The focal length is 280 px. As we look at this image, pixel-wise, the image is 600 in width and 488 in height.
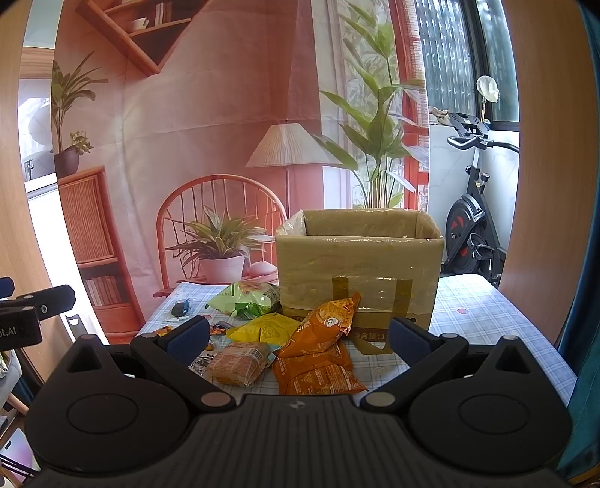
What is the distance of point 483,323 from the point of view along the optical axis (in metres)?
0.51

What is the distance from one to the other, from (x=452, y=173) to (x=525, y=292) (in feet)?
4.26

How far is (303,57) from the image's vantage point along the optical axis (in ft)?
2.16

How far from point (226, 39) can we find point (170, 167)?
40.0 centimetres

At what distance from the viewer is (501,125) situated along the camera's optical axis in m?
1.34

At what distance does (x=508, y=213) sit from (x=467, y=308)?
116.2 cm

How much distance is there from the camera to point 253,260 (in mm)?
846

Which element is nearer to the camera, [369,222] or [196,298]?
[369,222]

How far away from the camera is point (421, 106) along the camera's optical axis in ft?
2.52

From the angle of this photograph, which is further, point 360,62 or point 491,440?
point 360,62

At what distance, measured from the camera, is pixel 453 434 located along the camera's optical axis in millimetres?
40

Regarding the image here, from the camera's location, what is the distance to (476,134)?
4.025 feet

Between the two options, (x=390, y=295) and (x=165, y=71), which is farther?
(x=165, y=71)

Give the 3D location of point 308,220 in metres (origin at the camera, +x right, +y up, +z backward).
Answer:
(0.028, 0.066, -0.656)

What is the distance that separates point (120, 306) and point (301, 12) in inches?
42.58

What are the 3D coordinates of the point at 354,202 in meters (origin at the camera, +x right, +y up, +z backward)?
(0.178, 0.143, -0.844)

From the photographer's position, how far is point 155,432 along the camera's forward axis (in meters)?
0.04

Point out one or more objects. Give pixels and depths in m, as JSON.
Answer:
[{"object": "green bag", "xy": [248, 298], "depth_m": 0.559}, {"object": "open cardboard box", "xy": [356, 270], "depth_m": 0.458}, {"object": "exercise bike", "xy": [473, 225], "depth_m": 1.277}, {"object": "brown packet", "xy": [240, 362], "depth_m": 0.416}, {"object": "yellow bag", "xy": [266, 327], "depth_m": 0.482}, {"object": "checked tablecloth", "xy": [483, 311], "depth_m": 0.549}]
